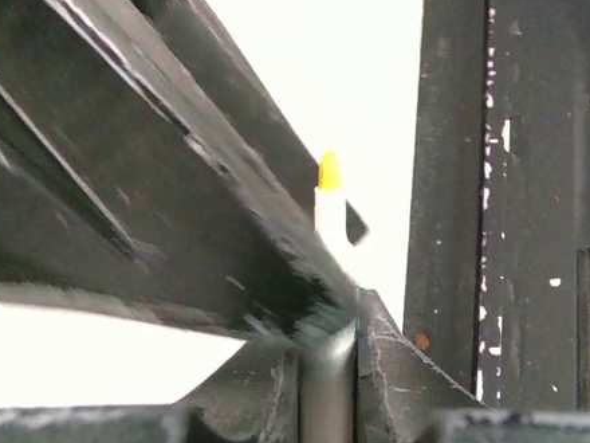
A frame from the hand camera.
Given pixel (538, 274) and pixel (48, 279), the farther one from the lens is pixel (538, 274).
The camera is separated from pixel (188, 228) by 9 centimetres.
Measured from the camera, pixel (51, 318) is 36 centimetres away.
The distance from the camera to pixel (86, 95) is 8 centimetres.
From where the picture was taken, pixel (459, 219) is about 27 centimetres away.
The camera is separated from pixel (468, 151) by 27 centimetres.
